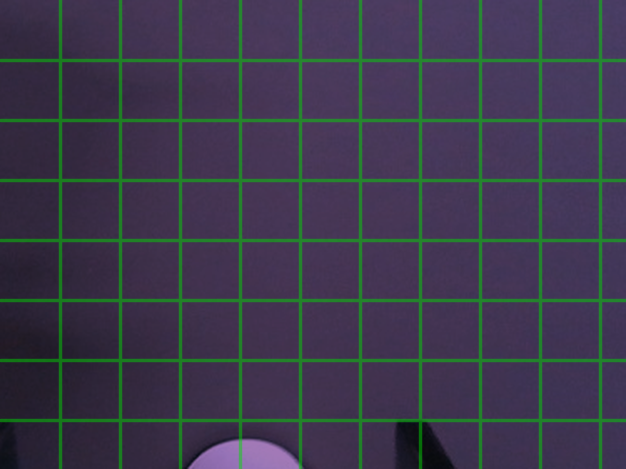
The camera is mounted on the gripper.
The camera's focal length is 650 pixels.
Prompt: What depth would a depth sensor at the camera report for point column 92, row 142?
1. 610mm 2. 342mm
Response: 1.

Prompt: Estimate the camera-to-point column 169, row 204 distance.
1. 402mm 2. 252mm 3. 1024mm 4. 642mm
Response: 4.

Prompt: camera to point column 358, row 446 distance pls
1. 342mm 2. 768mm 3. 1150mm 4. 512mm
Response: 2.

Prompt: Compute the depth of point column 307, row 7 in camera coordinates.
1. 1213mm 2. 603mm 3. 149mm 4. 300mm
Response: 2.

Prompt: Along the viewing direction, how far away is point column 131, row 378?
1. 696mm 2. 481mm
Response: 1.

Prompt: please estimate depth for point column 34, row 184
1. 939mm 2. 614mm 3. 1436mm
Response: 2.

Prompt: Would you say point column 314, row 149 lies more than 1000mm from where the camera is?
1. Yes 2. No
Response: 2.

